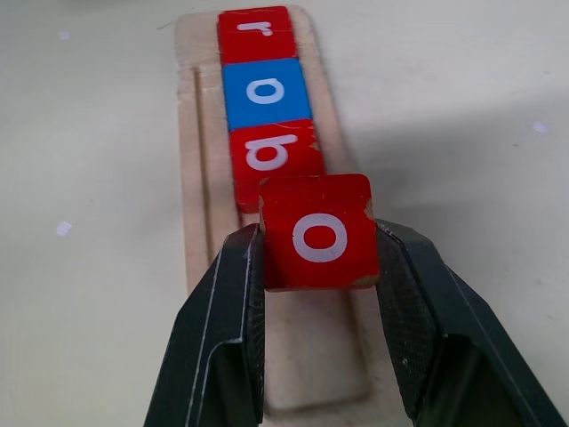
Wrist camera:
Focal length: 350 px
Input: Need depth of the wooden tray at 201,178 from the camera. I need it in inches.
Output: ~5.0 inches
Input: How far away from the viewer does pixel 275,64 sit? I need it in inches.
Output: ~5.6 inches
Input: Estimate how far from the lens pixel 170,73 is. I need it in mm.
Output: ~150 millimetres
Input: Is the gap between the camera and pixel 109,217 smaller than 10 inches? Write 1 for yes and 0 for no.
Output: 1
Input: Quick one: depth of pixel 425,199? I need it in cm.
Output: ~12.9 centimetres
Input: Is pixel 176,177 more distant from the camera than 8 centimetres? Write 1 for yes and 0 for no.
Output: 1
